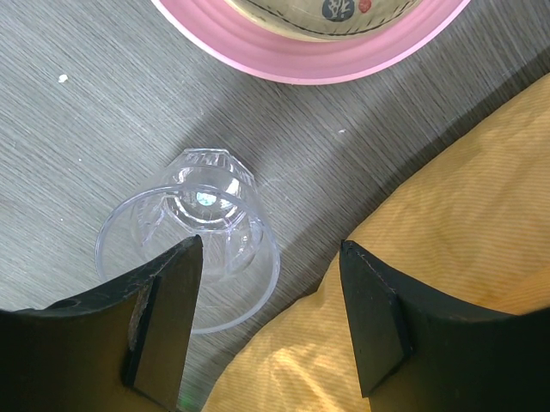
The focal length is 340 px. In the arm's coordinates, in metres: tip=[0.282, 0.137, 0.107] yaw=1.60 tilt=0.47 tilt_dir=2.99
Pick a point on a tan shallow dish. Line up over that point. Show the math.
Tan shallow dish: pixel (310, 21)
Going straight down, the gripper lands at: (260, 178)
Offset right in the picture ≈ 0.027 m
Offset up in the picture ≈ 0.095 m
Picture right, in the arm's axes = (cos(yaw), sin(yaw)) = (cos(1.60), sin(1.60)) = (-0.029, 1.000)
Picture up, in the arm's axes = (-sin(yaw), cos(yaw)) = (-1.000, -0.029)
Move = offset right · picture right + offset up · picture up = 0.027 · (-0.029, 1.000) + 0.095 · (-1.000, -0.029) = (-0.096, 0.024) m
Target = tip + move = (0.282, 0.137) + (-0.096, 0.024) = (0.186, 0.161) m
Distance to move = √((-0.096)² + 0.024²) = 0.099 m
Lined up to begin with (within 0.02 m)? 0.099 ≥ 0.02, so no
